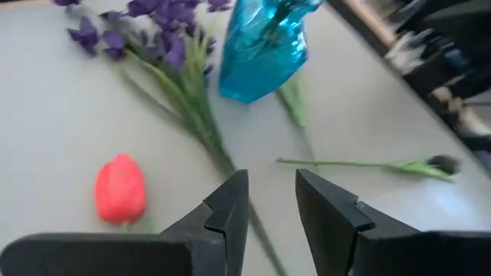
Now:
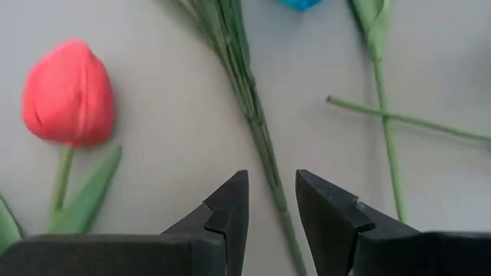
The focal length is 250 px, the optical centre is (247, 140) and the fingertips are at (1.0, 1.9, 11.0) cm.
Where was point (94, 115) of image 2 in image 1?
[136, 197]
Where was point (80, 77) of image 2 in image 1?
[126, 174]
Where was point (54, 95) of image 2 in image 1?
[112, 187]
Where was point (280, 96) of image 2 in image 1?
[248, 164]
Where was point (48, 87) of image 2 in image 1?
[110, 184]
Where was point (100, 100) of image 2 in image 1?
[138, 186]
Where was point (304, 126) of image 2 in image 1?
[266, 181]
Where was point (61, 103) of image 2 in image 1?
[117, 191]
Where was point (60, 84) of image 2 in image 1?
[115, 180]
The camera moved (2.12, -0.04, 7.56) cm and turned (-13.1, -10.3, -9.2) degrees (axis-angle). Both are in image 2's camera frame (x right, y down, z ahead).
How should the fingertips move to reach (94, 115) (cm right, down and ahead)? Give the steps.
Same point in image 1: (136, 197)
Lens distortion: small
Without the rotation = (136, 197) rotated by (13.1, 10.3, 9.2) degrees = (185, 124)
Disparity in x = 185 - 94 = 91 px
Pixels from centre = 185 - 247 = -62 px
Depth = (focal length · move right - pixels from centre · move ahead) / disparity = (250 · 2.12 - (-62) · 7.56) / 91 = (530 - (-468.72)) / 91 = 998.72 / 91 = 11.0 cm
Right of the camera = (x - centre x) · depth / focal length = (94 - 247) · 11.0 / 250 = -6.7 cm
Down from the camera = (y - centre y) · depth / focal length = (115 - 140) · 11.0 / 250 = -1.1 cm
Offset = (right, down, depth) - fingertips = (-6.7, -1.1, 11.0) - (1.0, 1.9, 11.0) = (-7.7, -3.0, 0.0) cm
If I closed now, would that point be between the fingertips? no
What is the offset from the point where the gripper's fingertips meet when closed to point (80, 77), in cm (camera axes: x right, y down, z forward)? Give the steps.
Same point in image 1: (126, 174)
Lens distortion: small
Without the rotation = (126, 174) rotated by (13.1, 10.3, 9.2) degrees = (178, 101)
Disparity in x = 178 - 80 = 98 px
Pixels from centre = 178 - 247 = -69 px
Depth = (focal length · move right - pixels from centre · move ahead) / disparity = (250 · 2.12 - (-69) · 7.56) / 98 = (530 - (-521.64)) / 98 = 1051.64 / 98 = 10.7 cm
Right of the camera = (x - centre x) · depth / focal length = (80 - 247) · 10.7 / 250 = -7.1 cm
Down from the camera = (y - centre y) · depth / focal length = (77 - 140) · 10.7 / 250 = -2.7 cm
Offset = (right, down, depth) - fingertips = (-7.1, -2.7, 10.7) - (1.0, 1.9, 11.0) = (-8.1, -4.6, -0.3) cm
If I closed now, would that point be between the fingertips? no
